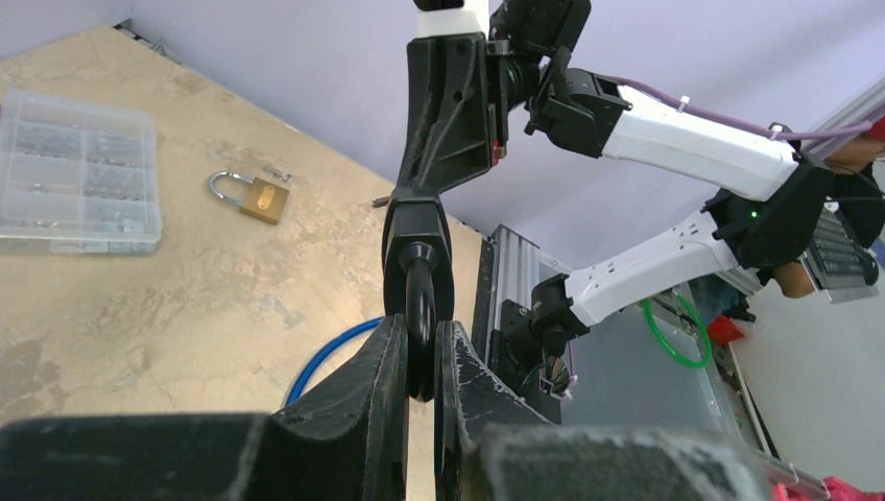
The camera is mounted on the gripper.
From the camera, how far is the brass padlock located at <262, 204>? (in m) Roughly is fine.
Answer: 0.61m
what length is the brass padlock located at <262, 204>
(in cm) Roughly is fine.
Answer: 10cm
